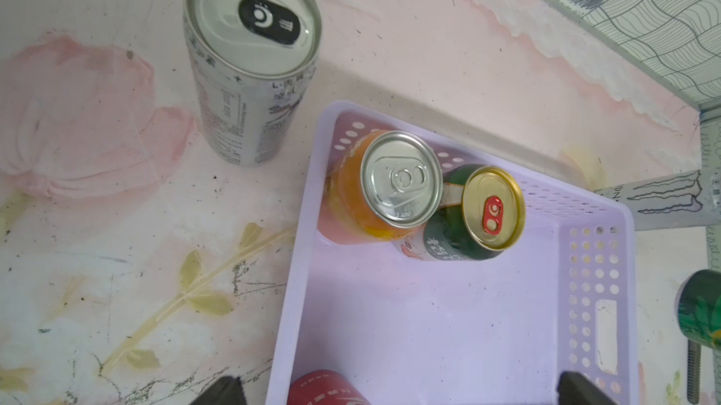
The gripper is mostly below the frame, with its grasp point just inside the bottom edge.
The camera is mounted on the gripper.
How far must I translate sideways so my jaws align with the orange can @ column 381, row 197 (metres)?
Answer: Looks like 0.010m to the left.
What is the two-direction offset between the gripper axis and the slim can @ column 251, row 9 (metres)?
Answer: It's 0.062m to the left and 0.095m up.
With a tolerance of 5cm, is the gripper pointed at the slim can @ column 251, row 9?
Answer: no
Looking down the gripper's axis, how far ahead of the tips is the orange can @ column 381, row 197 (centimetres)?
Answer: Estimated 10.7cm.
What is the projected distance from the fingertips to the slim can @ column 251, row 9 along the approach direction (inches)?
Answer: Approximately 3.8in.
